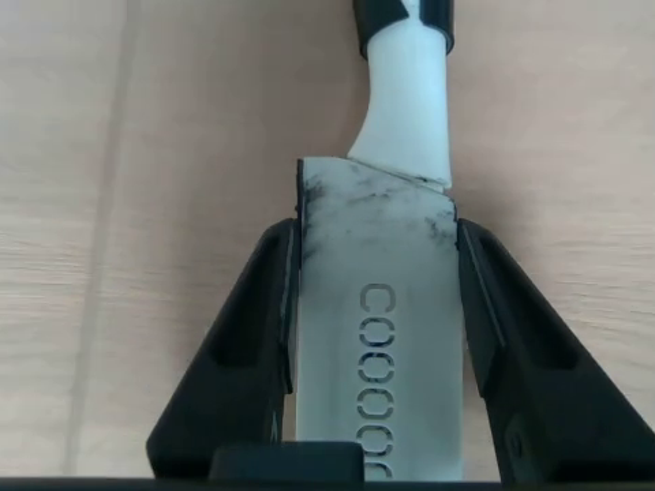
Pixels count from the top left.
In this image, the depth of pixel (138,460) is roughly 0.15 m.
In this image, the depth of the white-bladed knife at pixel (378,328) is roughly 0.12 m.
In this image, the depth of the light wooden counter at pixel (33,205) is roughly 0.16 m.
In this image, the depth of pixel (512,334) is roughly 0.09 m.
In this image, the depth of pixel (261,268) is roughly 0.11 m.
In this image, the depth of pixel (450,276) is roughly 0.12 m.
